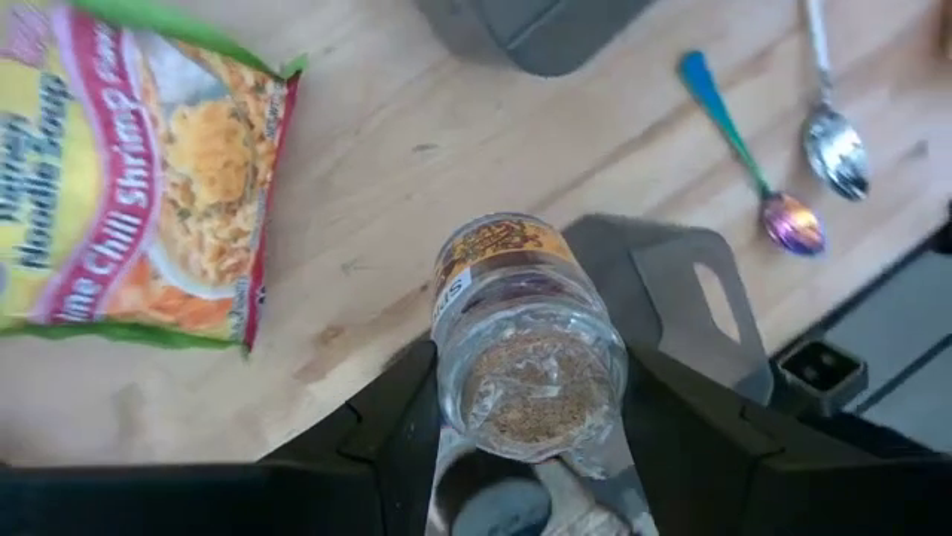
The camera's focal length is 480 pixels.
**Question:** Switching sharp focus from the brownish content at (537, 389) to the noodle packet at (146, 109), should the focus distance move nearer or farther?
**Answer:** Farther.

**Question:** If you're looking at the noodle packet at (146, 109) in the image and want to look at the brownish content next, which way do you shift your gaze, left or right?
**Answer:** Right.

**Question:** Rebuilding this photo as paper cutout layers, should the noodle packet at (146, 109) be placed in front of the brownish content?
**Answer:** No.

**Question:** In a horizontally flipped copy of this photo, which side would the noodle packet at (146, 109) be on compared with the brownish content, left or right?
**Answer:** Right.

